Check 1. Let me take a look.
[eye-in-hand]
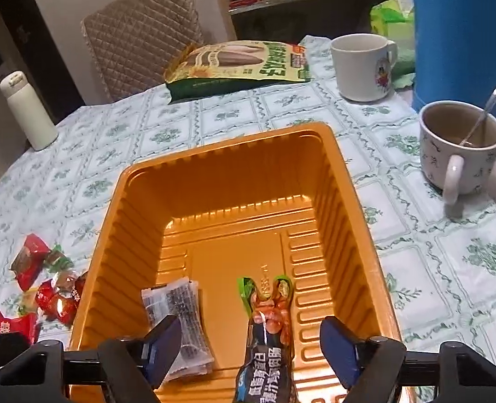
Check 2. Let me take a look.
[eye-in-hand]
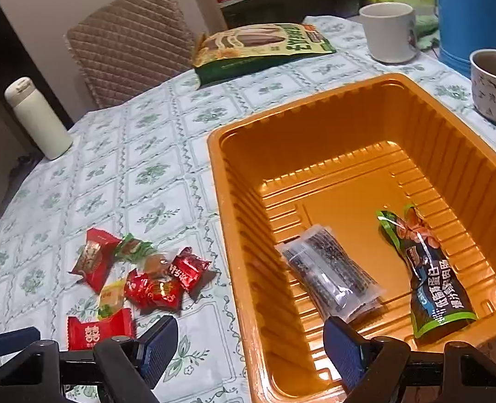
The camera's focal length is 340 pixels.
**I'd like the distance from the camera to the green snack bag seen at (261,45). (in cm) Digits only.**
57.0

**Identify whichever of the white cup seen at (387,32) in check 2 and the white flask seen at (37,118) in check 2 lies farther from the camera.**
white flask

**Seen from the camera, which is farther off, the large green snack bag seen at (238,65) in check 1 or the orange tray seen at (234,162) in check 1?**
large green snack bag

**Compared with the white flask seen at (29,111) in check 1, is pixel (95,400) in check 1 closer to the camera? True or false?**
True

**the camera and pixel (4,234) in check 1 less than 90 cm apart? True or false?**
True

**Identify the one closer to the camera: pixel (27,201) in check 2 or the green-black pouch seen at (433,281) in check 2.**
green-black pouch seen at (433,281) in check 2

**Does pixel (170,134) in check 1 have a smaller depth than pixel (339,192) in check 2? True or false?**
False

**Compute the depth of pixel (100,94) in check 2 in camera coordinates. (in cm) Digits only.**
117.4

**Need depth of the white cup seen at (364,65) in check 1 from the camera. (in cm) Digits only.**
41.0

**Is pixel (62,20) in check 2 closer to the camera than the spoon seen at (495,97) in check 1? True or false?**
False

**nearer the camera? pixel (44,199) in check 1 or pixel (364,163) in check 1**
pixel (364,163) in check 1

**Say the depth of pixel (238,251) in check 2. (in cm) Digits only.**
22.1

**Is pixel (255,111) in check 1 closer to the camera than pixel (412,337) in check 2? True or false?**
False

